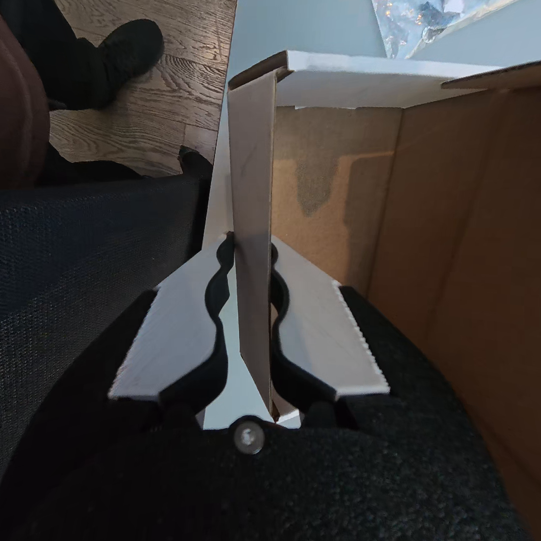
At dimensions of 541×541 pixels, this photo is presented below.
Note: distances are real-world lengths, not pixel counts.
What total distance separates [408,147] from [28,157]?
0.753 ft

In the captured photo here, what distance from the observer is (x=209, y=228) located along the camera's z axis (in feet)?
0.784

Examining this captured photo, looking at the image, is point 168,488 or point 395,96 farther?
point 395,96

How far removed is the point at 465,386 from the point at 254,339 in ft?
0.360

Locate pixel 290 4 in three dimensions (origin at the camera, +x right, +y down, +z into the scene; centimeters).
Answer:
(1.3, -18.5, 18.6)

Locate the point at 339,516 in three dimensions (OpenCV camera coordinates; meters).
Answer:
(0.010, 0.038, 0.044)

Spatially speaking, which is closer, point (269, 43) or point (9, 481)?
point (9, 481)

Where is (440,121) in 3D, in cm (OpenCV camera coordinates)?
(8.3, -7.5, 14.0)

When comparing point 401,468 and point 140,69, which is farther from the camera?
point 140,69

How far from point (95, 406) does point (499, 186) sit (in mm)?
160

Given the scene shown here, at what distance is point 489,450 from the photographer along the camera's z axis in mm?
138

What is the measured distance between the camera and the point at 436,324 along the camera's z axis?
16.2 cm

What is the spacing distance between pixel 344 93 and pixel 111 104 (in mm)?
937

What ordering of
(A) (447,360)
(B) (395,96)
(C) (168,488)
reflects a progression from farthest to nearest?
(A) (447,360)
(B) (395,96)
(C) (168,488)

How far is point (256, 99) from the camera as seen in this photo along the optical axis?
3.50 inches

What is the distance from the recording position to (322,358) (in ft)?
0.240

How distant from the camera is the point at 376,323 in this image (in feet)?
0.280

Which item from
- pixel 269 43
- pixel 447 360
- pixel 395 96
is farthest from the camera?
pixel 269 43

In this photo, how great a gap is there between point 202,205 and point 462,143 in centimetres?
18.9

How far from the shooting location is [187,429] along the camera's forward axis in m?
0.055

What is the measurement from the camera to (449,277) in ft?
0.489

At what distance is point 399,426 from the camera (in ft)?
0.198

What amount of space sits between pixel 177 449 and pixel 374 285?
19.1 centimetres
